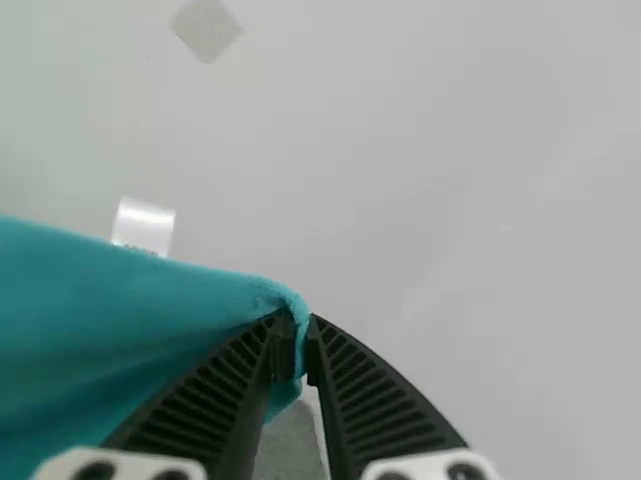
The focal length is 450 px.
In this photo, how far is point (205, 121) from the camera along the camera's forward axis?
578mm

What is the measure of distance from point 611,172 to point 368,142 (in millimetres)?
316

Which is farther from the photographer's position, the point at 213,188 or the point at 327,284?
the point at 327,284

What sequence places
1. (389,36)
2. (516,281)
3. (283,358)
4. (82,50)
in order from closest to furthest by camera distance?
(283,358), (82,50), (389,36), (516,281)

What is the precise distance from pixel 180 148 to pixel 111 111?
0.09m

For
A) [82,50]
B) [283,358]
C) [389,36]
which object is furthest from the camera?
[389,36]

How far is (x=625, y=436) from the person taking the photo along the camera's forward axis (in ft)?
1.77

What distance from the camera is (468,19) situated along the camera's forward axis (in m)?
0.57

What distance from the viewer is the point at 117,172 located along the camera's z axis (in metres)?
0.57

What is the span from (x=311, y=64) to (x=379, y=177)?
171 millimetres

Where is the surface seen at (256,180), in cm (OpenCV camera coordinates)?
(-10.0, -8.2, 61.3)

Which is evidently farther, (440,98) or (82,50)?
(440,98)

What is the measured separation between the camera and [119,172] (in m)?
0.57

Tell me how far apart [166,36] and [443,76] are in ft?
1.13

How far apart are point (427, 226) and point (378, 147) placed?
0.15m

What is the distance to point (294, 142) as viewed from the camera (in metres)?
0.60

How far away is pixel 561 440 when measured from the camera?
22.83 inches

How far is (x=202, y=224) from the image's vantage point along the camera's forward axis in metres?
0.62

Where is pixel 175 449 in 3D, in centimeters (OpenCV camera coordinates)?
(-2.7, 3.6, 7.9)

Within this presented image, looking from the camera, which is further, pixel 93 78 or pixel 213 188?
pixel 213 188

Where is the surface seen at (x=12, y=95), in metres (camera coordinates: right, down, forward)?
(-0.351, -0.161, 0.498)

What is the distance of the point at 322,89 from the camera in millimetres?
588

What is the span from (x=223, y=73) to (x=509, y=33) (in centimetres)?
36.5
